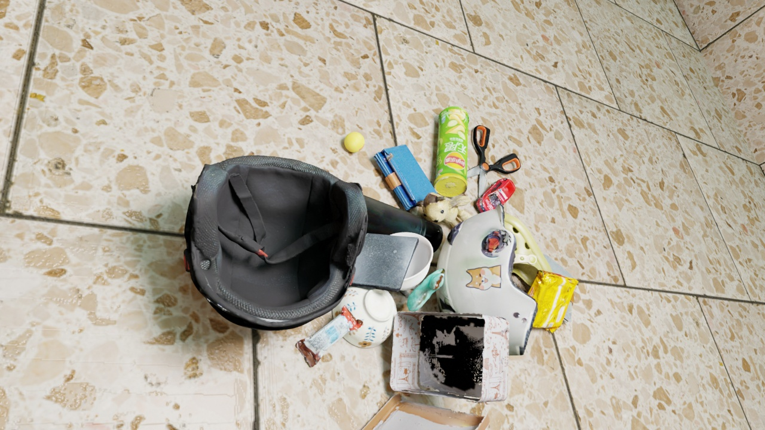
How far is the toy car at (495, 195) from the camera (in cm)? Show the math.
Opposite edges: (479, 212), (511, 180)
Physical size ≈ 10.3 cm
Size in the image = sqrt((511 - 479)^2 + (212 - 180)^2) = 45 px
Focal length ≈ 550 px
Distance from the camera = focal length * physical size / size in the image = 550 * 10.3 / 45 = 125.9 cm
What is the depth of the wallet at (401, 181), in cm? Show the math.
Opposite edges: (386, 148), (420, 200)
Physical size ≈ 12.9 cm
Size in the image = sqrt((420 - 386)^2 + (200 - 148)^2) = 62 px
Distance from the camera = focal length * physical size / size in the image = 550 * 12.9 / 62 = 114.4 cm
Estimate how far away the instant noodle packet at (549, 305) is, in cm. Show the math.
Opposite edges: (558, 274), (537, 328)
Physical size ≈ 11.9 cm
Size in the image = sqrt((558 - 537)^2 + (328 - 274)^2) = 58 px
Distance from the camera = focal length * physical size / size in the image = 550 * 11.9 / 58 = 112.8 cm
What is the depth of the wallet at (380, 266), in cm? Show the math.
Opposite edges: (357, 257), (409, 265)
Physical size ≈ 8.9 cm
Size in the image = sqrt((409 - 357)^2 + (265 - 257)^2) = 53 px
Distance from the camera = focal length * physical size / size in the image = 550 * 8.9 / 53 = 92.4 cm
